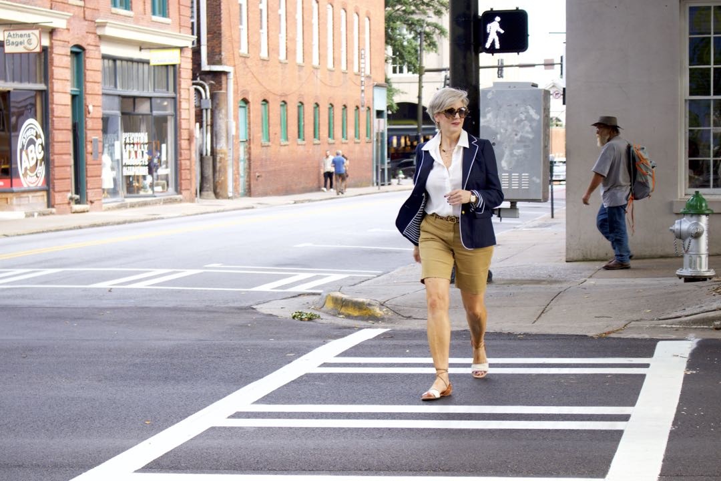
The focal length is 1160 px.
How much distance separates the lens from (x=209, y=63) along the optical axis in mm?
42094

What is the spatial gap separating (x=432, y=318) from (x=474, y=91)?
16.7 feet

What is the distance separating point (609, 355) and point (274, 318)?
149 inches

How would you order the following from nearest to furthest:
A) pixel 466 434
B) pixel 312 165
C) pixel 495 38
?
pixel 466 434 < pixel 495 38 < pixel 312 165

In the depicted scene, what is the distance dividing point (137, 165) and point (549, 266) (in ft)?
77.7

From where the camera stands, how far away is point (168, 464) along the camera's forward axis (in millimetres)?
5633

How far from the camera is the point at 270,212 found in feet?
109

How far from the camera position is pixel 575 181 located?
555 inches

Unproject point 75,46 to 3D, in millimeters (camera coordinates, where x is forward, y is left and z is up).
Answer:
(31516, 7766, 5290)

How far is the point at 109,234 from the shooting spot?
78.6 feet

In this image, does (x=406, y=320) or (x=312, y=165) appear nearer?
(x=406, y=320)

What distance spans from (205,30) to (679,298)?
3335 cm

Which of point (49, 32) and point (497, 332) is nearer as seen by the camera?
point (497, 332)

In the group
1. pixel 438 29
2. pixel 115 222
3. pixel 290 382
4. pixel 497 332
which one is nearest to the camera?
pixel 290 382

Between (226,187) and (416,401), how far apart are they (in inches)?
1401

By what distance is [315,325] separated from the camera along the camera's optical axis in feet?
34.7

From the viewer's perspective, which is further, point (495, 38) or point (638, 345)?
point (495, 38)

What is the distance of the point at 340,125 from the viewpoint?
55.9 metres

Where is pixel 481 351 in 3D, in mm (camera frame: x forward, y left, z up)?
(7625, -795, -729)

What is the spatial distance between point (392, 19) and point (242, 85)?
32.4 meters

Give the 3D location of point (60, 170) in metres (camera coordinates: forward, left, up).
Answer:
(30.80, 8.00, 1.86)

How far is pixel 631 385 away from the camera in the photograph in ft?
23.9

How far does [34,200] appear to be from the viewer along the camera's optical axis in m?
29.9
